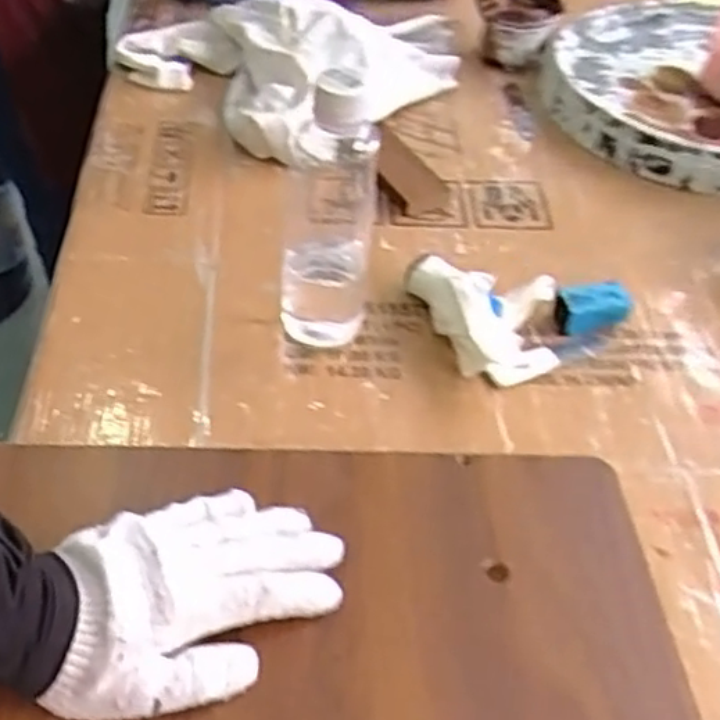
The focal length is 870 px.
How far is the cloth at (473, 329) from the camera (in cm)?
60.2
